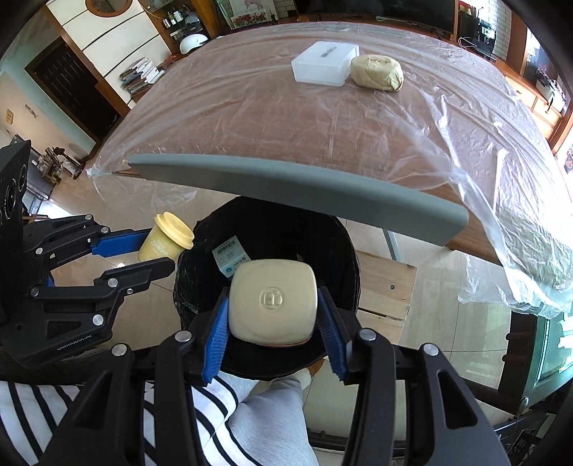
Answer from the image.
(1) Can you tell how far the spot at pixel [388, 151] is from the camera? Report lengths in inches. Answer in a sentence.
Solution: In this image, the depth of the spot at pixel [388, 151] is roughly 5.2 in.
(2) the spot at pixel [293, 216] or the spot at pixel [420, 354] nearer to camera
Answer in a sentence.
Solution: The spot at pixel [293, 216] and the spot at pixel [420, 354] differ in depth, and the closer of them is the spot at pixel [420, 354].
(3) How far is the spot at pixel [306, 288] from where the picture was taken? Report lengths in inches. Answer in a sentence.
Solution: The spot at pixel [306, 288] appears at a camera distance of 4.1 in.
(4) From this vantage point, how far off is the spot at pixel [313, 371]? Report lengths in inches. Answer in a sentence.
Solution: The distance between the lens and the spot at pixel [313, 371] is 28.9 in.
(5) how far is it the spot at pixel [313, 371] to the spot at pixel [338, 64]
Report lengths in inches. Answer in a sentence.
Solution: The distance of the spot at pixel [313, 371] from the spot at pixel [338, 64] is about 35.0 in.
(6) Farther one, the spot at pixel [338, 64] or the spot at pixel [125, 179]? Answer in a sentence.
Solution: Between the spot at pixel [338, 64] and the spot at pixel [125, 179], the more distant from the lens is the spot at pixel [125, 179].
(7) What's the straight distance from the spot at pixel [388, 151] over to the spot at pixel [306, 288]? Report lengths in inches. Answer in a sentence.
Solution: The distance separating the spot at pixel [388, 151] and the spot at pixel [306, 288] is roughly 4.4 in.
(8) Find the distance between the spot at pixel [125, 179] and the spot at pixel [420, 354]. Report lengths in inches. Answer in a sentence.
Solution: A string stretched from the spot at pixel [125, 179] to the spot at pixel [420, 354] would measure 19.0 in.
